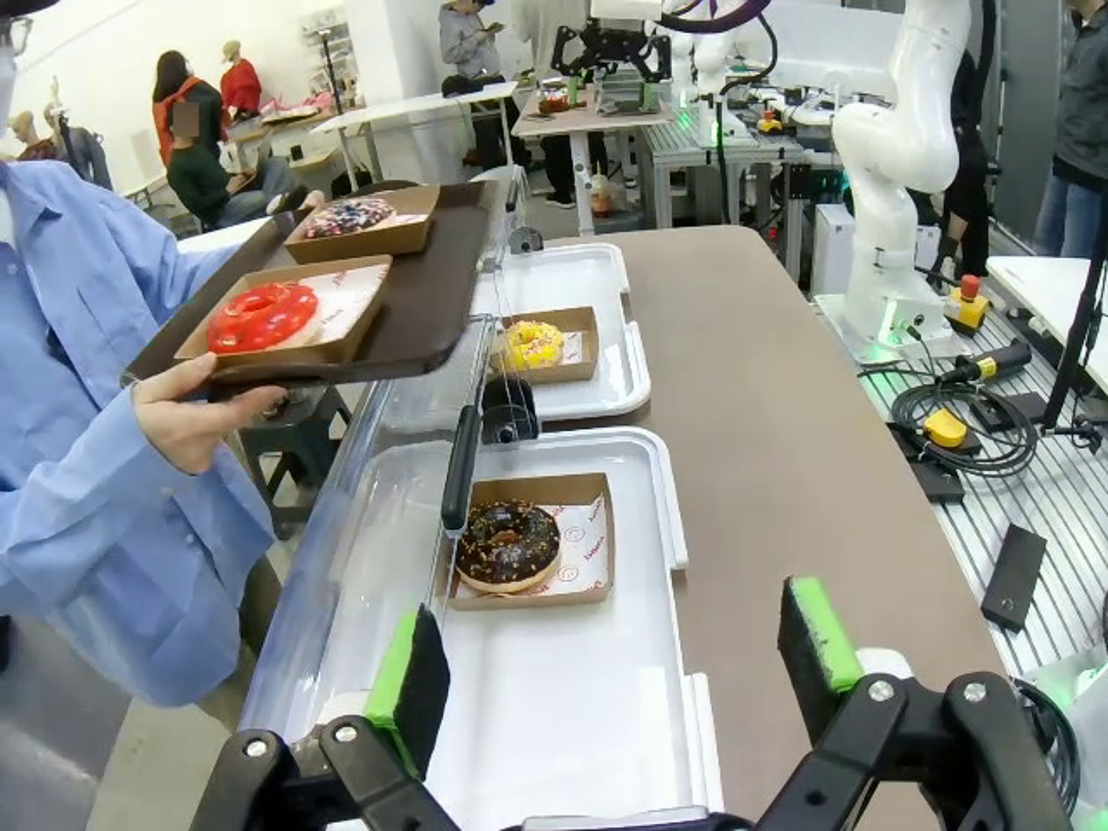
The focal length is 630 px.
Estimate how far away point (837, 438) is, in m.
0.61
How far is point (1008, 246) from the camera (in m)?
2.92
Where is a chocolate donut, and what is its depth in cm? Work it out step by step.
Pixel: (509, 544)
Edge pixels: (459, 543), (558, 552)
Size in the image = √((558 − 459)² + (552 − 543)²) = 99 px
True size ≈ 8.3 cm
Distance = focal length × true size ÷ size in the image = 630 × 8.3 ÷ 99 = 52.8 cm
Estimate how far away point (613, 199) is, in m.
2.93
